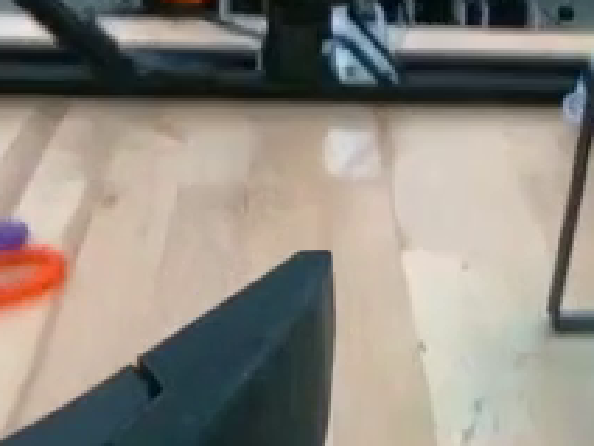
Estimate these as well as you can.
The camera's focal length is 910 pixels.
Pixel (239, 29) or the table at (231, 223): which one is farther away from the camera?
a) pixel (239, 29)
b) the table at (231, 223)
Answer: a
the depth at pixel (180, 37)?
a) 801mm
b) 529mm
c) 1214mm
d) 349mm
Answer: a
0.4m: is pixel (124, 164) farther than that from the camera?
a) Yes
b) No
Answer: a
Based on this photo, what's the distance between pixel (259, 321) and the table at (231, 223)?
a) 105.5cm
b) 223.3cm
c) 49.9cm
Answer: c
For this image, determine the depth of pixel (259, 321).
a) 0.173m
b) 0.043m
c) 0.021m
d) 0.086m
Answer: d
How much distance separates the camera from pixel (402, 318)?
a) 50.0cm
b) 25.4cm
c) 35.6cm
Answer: a
